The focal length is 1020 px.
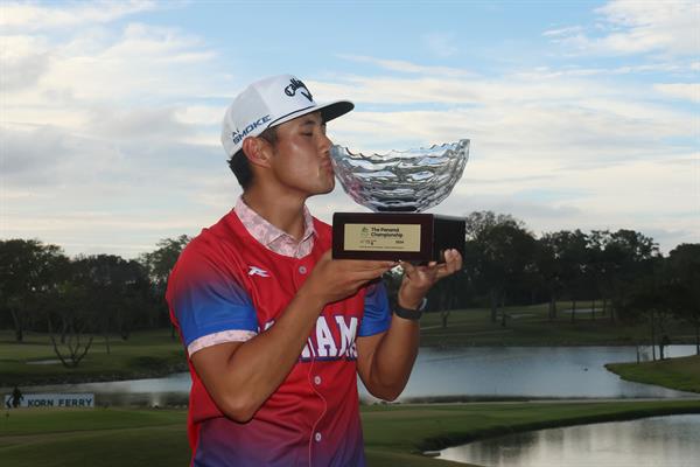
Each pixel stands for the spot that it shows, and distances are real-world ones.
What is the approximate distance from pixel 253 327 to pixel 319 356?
1.15 feet

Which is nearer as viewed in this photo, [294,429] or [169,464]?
[294,429]

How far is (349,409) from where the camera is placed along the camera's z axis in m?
4.39

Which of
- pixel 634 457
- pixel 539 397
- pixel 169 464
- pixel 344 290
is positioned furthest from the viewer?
pixel 539 397

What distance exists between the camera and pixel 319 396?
4238mm

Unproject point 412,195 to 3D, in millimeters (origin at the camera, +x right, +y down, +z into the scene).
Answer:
(253, -154, 4121)

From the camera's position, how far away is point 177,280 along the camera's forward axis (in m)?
4.11

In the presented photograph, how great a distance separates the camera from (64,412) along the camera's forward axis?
3888cm

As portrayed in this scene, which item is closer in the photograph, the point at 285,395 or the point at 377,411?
the point at 285,395

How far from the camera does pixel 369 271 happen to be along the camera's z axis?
378 centimetres

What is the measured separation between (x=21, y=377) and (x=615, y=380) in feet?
145

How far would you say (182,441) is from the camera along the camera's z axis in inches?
968

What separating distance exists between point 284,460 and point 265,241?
92cm

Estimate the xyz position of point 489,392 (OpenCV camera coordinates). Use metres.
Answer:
(9.27, 10.58, 67.62)

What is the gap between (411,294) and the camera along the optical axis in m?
4.32

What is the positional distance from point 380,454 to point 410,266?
21.0m

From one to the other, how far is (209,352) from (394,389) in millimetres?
1182

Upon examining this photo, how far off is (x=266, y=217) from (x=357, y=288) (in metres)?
0.69

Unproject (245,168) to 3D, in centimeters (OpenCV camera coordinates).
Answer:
(-46, -28, 444)

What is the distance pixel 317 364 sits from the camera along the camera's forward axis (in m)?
4.23

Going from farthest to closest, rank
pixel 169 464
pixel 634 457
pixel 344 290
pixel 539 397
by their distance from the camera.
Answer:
1. pixel 539 397
2. pixel 634 457
3. pixel 169 464
4. pixel 344 290

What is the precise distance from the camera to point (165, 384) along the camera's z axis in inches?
2931

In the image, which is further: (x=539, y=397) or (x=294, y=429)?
(x=539, y=397)
